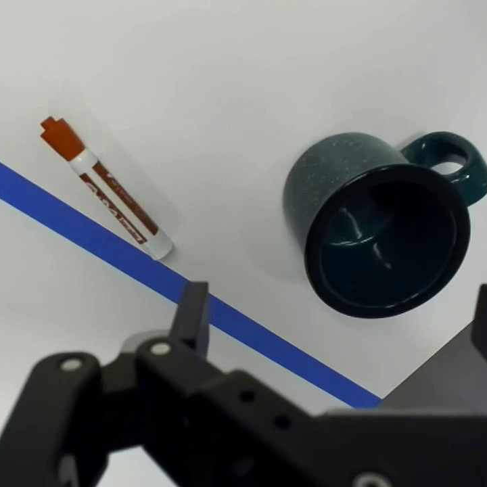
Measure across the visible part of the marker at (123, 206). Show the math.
Physical span ~ 12.3 cm
Edges: (45, 119), (167, 255)
Apparent span = sqrt((167 - 45)**2 + (255 - 119)**2) = 183 px
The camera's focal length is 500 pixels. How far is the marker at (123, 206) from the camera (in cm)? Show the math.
Depth = focal length * physical span / apparent span = 500 * 12.3 / 183 = 33.6 cm
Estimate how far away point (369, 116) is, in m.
0.345
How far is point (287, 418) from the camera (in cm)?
8.6
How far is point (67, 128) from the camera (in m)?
0.320
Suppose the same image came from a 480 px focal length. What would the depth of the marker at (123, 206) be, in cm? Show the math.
Depth = focal length * physical span / apparent span = 480 * 12.3 / 183 = 32.3 cm
